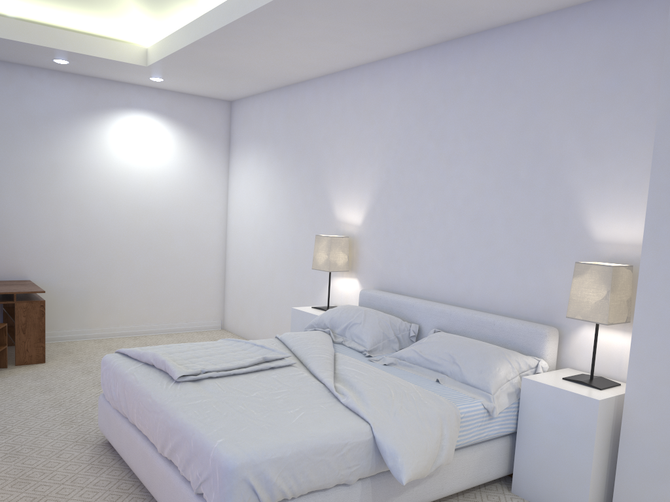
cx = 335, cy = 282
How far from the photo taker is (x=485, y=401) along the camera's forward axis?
277 centimetres

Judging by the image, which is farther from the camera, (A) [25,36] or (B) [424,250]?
(A) [25,36]

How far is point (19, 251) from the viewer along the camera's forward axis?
17.2ft

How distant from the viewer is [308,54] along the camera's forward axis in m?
4.25

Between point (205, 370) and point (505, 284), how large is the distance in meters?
1.80

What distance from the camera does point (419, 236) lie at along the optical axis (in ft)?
13.1

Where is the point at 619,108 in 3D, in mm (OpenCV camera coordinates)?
(1401, -855, 2855)

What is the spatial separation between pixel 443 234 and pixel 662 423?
177 centimetres

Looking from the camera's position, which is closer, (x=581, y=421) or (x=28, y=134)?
(x=581, y=421)

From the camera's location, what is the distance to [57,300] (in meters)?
5.48

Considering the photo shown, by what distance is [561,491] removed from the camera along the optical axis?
2696mm

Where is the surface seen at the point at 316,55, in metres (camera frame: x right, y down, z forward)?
(-0.14, -1.67, 4.25)

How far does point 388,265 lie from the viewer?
14.0 feet

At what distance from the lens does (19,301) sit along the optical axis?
4.61 meters

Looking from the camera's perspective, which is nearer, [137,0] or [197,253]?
[137,0]

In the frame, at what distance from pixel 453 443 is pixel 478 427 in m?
0.25

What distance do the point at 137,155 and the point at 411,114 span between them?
9.92ft

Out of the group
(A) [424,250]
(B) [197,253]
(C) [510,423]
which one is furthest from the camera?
(B) [197,253]

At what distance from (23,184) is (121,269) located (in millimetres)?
1167

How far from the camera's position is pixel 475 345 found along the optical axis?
310cm

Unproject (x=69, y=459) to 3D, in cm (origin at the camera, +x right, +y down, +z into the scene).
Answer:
(-138, 93, 302)

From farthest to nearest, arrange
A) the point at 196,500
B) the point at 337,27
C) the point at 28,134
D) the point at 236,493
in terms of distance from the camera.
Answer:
the point at 28,134
the point at 337,27
the point at 196,500
the point at 236,493

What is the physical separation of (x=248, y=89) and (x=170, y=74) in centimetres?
78
